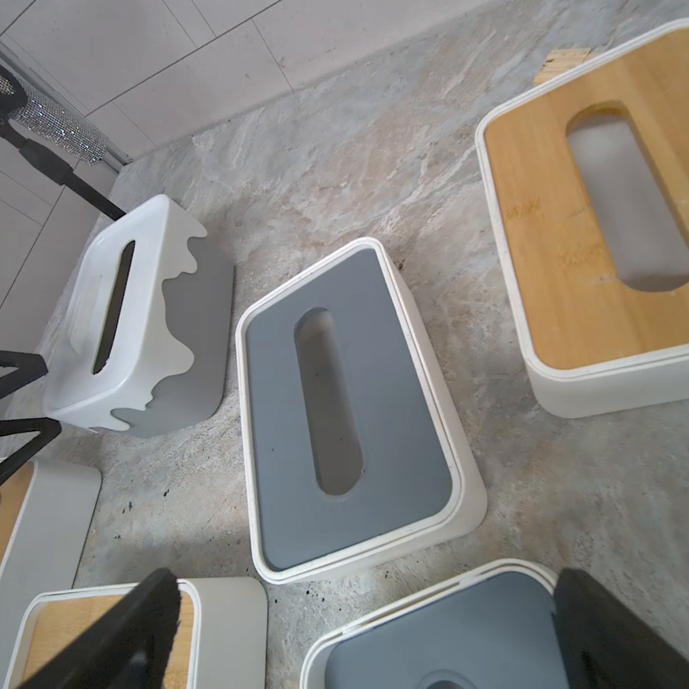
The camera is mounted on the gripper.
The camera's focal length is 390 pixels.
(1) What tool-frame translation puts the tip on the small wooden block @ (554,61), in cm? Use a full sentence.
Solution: Getting the fingertips onto the small wooden block @ (554,61) requires moving 15.2 cm right, 15.5 cm up and 32.8 cm forward.
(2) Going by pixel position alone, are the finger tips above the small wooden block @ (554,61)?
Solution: No.
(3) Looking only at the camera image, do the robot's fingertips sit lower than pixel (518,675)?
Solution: No.
